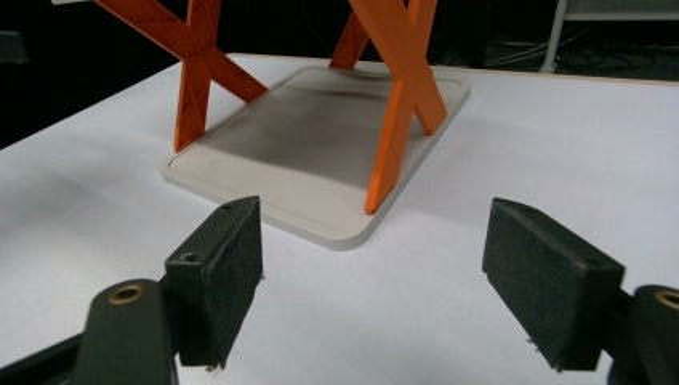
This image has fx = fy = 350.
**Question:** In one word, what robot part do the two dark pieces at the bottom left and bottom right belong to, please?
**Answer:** Gripper

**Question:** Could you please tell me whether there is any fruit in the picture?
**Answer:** No, there isn't.

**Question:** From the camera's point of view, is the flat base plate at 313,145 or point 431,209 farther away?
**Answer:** That's the flat base plate at 313,145.

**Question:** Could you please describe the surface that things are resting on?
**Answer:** They are resting on a smooth white tabletop.

